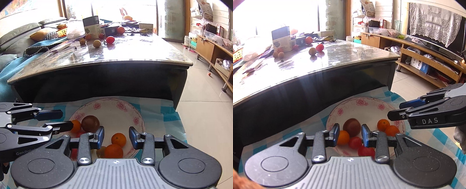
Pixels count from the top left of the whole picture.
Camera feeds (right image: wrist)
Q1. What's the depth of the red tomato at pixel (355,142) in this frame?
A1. about 206 millimeters

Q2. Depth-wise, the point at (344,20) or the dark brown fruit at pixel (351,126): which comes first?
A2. the dark brown fruit at pixel (351,126)

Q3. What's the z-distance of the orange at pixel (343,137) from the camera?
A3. about 204 millimeters

